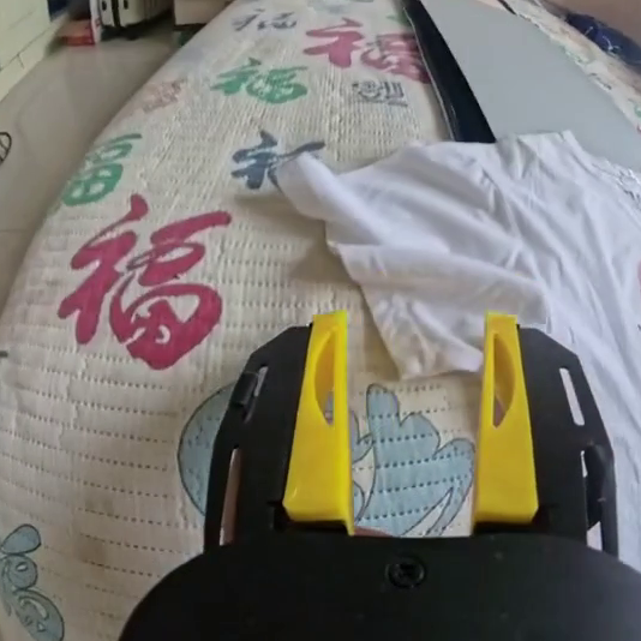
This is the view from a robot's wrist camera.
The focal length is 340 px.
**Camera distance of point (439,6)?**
Estimated at 22.3in.

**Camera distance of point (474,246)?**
Estimated at 9.6in.

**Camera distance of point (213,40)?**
Estimated at 15.6in.

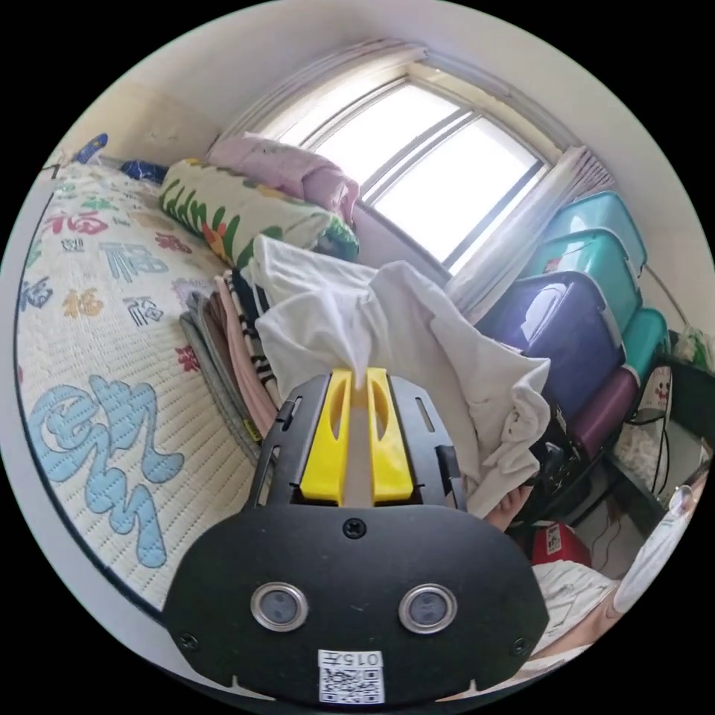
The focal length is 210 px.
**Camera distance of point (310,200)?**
Estimated at 22.9in.

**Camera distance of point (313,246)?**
Estimated at 22.8in.

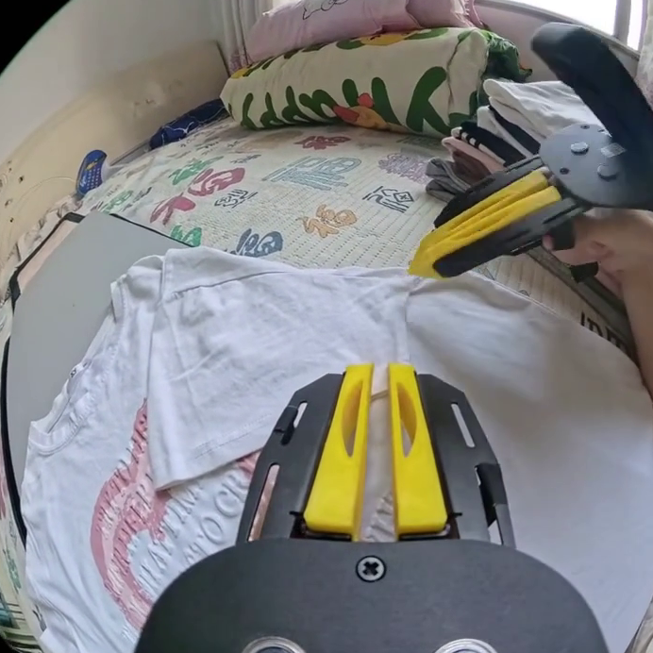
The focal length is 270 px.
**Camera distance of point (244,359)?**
Estimated at 8.9in.

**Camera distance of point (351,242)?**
Estimated at 12.4in.

